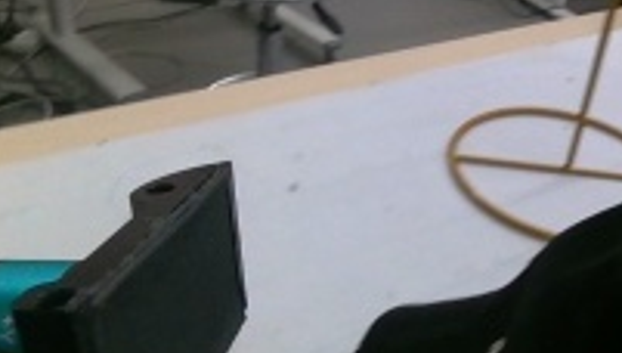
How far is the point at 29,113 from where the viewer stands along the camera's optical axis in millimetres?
1607

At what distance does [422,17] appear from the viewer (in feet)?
7.41

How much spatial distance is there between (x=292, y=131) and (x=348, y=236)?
110 mm

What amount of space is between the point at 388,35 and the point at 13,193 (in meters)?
1.82

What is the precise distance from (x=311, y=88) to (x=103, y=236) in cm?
20.2

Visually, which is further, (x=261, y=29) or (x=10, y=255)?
(x=261, y=29)

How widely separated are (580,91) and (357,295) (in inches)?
12.06

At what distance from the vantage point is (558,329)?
159 mm

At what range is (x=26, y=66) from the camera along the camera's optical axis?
180.5cm

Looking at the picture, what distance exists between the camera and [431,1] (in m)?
2.38

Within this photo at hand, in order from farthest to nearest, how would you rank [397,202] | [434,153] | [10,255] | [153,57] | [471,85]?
1. [153,57]
2. [471,85]
3. [434,153]
4. [397,202]
5. [10,255]

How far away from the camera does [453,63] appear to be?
56.4 centimetres

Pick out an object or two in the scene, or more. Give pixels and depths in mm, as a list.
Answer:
- stand [564, 159]: 441 mm

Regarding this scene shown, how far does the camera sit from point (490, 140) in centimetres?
45.4

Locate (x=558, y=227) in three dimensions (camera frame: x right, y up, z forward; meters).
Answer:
(0.146, -0.030, 0.378)

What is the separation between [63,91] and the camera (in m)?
1.73

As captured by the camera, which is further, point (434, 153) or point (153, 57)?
point (153, 57)

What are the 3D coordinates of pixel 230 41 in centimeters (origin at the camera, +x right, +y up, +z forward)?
(-22.2, 39.3, 202.4)
